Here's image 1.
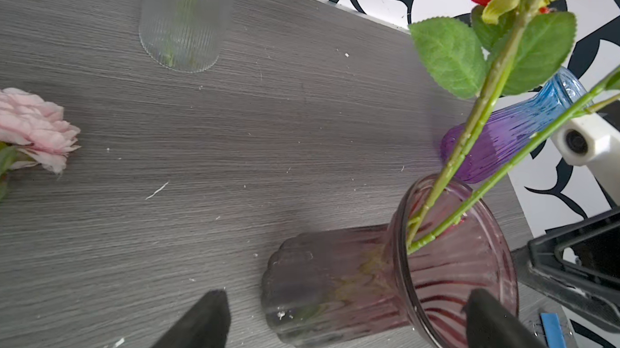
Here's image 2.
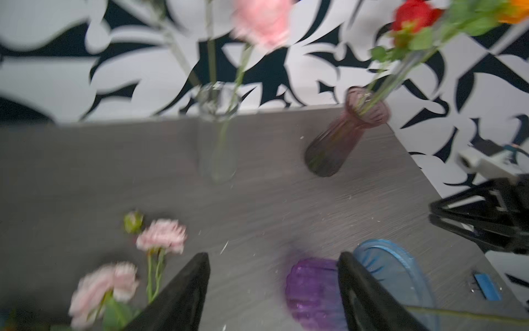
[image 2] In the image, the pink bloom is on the left.
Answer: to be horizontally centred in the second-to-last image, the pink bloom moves right.
